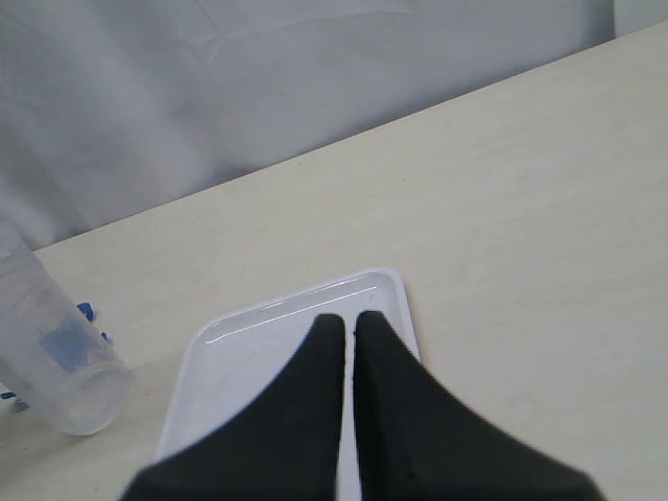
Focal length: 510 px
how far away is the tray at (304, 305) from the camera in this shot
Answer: Approx. 446 millimetres.
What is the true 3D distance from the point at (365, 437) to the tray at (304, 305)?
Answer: Approx. 352 millimetres.
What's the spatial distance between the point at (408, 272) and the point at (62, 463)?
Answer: Approx. 315 millimetres.
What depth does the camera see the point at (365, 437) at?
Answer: Approx. 96 millimetres.
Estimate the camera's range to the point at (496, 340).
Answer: Approx. 344 millimetres.
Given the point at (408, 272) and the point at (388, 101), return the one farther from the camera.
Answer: The point at (388, 101).
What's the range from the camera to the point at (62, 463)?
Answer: Approx. 408 millimetres.
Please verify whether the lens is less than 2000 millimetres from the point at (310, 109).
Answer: Yep.
